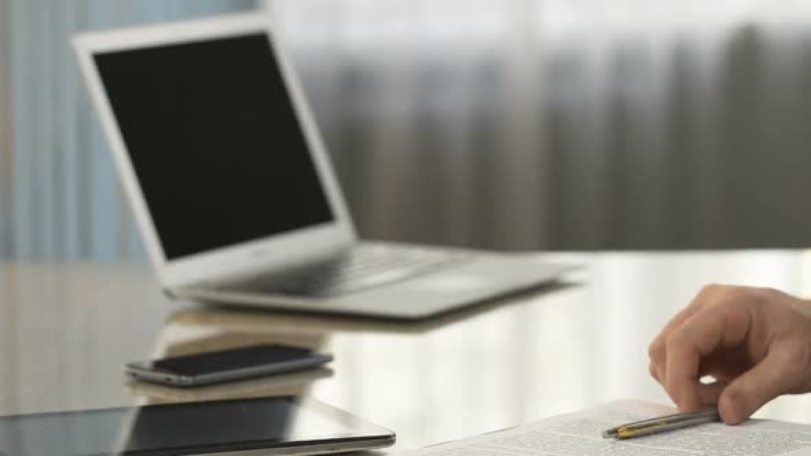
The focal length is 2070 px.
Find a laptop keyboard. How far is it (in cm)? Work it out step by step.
Position in the image: (355, 271)
Opposite edges: (223, 287), (468, 254)
Apparent size = √((468 − 223)² + (287 − 254)²) = 247 px
Real size ≈ 19.9 cm
Distance from the camera = focal length × real size ÷ apparent size = 2070 × 19.9 ÷ 247 = 166.8 cm
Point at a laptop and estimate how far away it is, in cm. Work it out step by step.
Position in the image: (256, 181)
Opposite edges: (74, 41), (433, 313)
Apparent size = √((433 − 74)² + (313 − 41)²) = 450 px
Real size ≈ 36.2 cm
Distance from the camera = focal length × real size ÷ apparent size = 2070 × 36.2 ÷ 450 = 166.5 cm
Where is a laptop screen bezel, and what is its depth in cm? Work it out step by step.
Position in the image: (134, 191)
Opposite edges: (131, 29), (285, 265)
Apparent size = √((285 − 131)² + (265 − 29)²) = 282 px
Real size ≈ 22.8 cm
Distance from the camera = focal length × real size ÷ apparent size = 2070 × 22.8 ÷ 282 = 167.4 cm
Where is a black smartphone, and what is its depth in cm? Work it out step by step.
Position in the image: (226, 364)
Opposite edges: (127, 372), (330, 356)
Apparent size = √((330 − 127)² + (372 − 356)²) = 204 px
Real size ≈ 13.0 cm
Distance from the camera = focal length × real size ÷ apparent size = 2070 × 13.0 ÷ 204 = 131.9 cm
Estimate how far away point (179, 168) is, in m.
1.632
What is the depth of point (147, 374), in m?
1.309
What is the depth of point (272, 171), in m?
1.733
